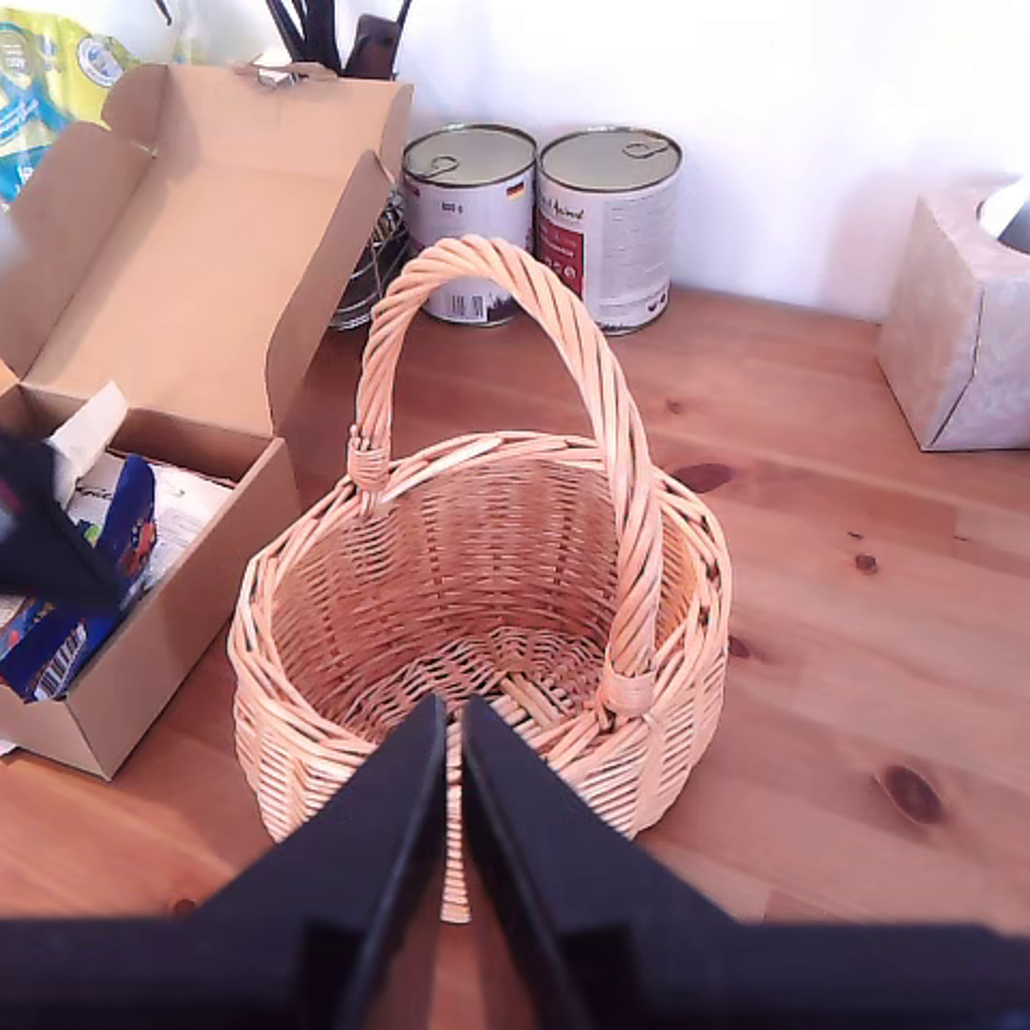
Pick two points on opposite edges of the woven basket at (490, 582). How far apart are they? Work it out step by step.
Actual size ≈ 19.6 cm
Edge pixels: (317, 504), (723, 705)
Size in pixels = √((723 − 317)² + (705 − 504)²) = 453 px
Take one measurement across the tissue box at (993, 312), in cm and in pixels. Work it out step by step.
Actual size ≈ 16.8 cm
Edge pixels: (993, 179), (993, 449)
Size in pixels = 449 − 179 = 270 px
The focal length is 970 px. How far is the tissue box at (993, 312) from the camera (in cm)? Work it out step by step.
Distance = focal length × actual size ÷ size in pixels = 970 × 16.8 ÷ 270 = 60.4 cm
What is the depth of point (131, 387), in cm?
61.3
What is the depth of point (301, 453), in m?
0.659
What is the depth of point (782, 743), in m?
0.471
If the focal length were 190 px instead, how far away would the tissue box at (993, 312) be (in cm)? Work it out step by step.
Distance = focal length × actual size ÷ size in pixels = 190 × 16.8 ÷ 270 = 11.8 cm
